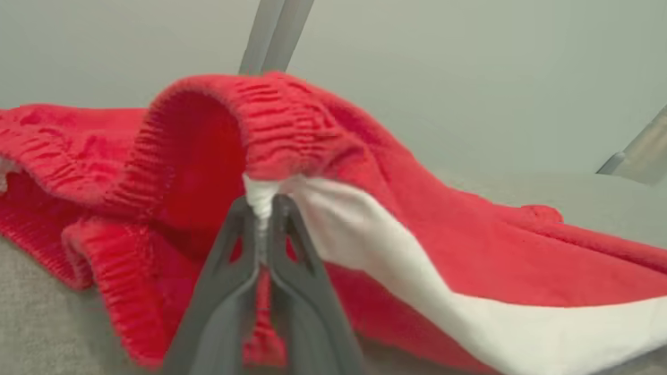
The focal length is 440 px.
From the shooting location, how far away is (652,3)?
82.0 centimetres

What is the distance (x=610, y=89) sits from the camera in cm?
93.4

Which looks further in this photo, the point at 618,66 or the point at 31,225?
the point at 618,66

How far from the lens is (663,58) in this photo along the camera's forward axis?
0.94m

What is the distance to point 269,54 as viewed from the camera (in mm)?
501

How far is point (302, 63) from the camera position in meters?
0.54

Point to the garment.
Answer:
(437, 254)

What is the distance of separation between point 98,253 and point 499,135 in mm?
853

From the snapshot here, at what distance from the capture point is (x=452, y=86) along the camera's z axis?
72.8 cm

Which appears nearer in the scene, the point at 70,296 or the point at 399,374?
the point at 70,296

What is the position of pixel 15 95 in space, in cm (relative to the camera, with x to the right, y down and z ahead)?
(-30.1, -8.9, 36.6)

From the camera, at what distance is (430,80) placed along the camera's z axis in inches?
27.37

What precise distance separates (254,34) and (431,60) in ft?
0.98

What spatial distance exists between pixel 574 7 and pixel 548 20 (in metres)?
0.05

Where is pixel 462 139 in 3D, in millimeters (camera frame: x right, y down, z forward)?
(224, -86, 829)

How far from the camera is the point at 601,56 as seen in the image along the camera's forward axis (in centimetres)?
85.5

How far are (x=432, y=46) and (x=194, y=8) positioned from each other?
1.183 feet

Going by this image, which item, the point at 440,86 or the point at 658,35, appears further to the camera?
the point at 658,35
